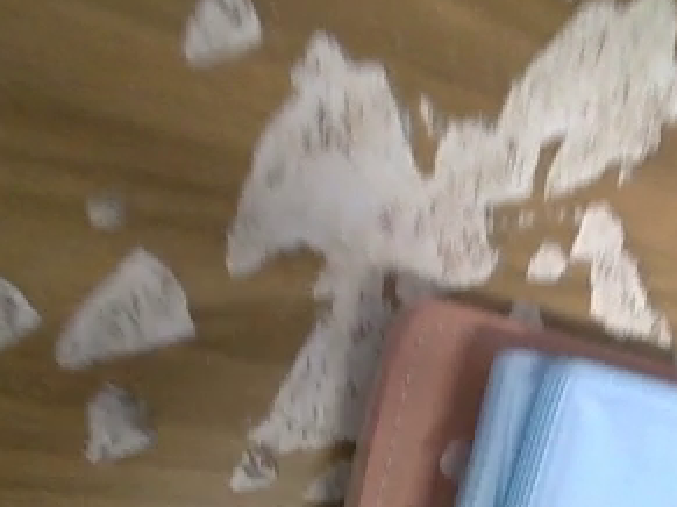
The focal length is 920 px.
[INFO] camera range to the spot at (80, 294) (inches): 4.4
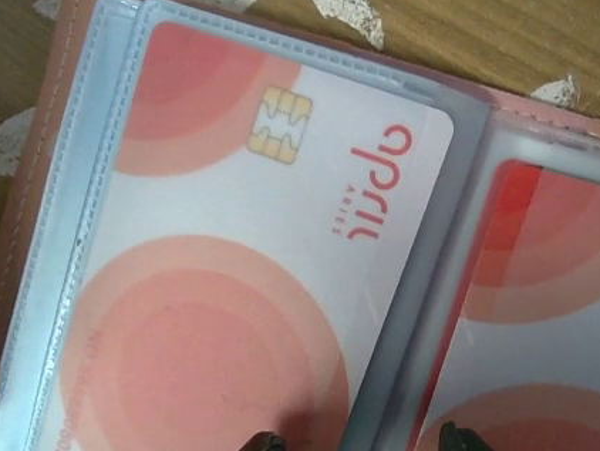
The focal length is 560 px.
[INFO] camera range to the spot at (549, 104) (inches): 3.7
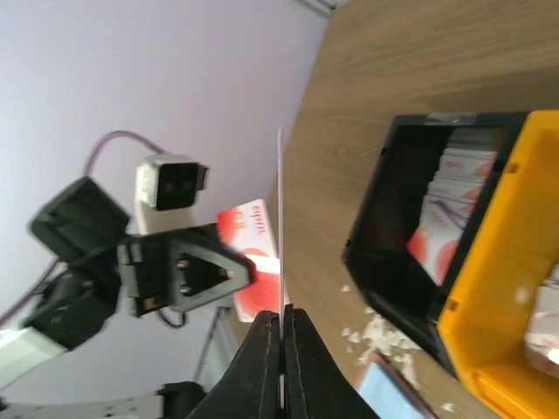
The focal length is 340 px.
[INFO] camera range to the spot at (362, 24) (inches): 22.4
